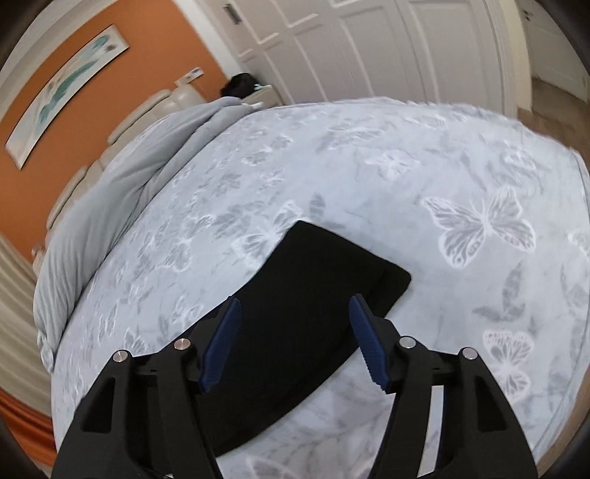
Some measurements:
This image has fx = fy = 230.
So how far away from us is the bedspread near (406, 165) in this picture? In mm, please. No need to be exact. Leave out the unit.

250

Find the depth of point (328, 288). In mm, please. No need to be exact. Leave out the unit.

194

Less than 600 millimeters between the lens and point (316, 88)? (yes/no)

no

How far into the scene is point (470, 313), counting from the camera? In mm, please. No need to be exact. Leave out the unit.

127

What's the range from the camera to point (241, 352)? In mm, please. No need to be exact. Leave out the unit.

191

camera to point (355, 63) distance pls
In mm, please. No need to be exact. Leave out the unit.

881

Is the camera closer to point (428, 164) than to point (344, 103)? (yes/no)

yes

